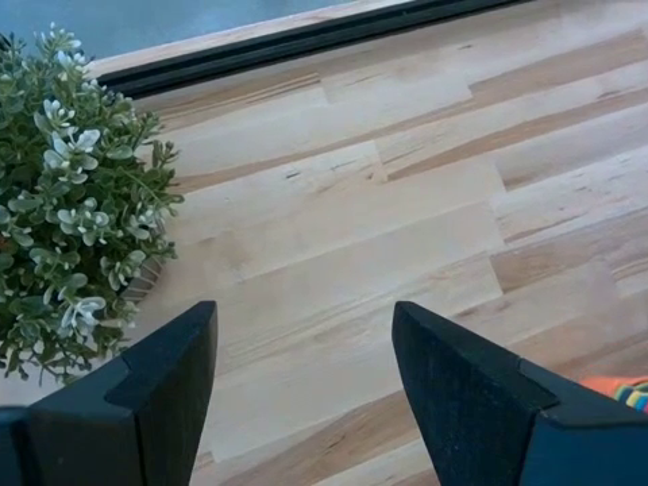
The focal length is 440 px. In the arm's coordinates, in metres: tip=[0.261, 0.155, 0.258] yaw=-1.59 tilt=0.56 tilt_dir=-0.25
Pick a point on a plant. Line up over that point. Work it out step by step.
Plant: pixel (6, 201)
Where the gripper would land: (241, 331)
Gap right in the image ~ -0.104 m
Gap up in the image ~ 0.047 m
Image right, in the arm's axes = (cos(yaw), sin(yaw)) = (cos(-1.59), sin(-1.59)) = (-0.019, -1.000)
Image up, in the arm's axes = (-sin(yaw), cos(yaw)) = (1.000, -0.019)
Move = gap right * image right + gap up * image up = -0.104 * (-0.019, -1.000) + 0.047 * (1.000, -0.019) = (0.049, 0.103) m
Target = tip + move = (0.261, 0.155) + (0.049, 0.103) = (0.310, 0.258) m
Distance to move = sqrt(0.049**2 + 0.103**2) = 0.114 m
Lined up already (within 0.02 m)? 0.114 >= 0.02, so no
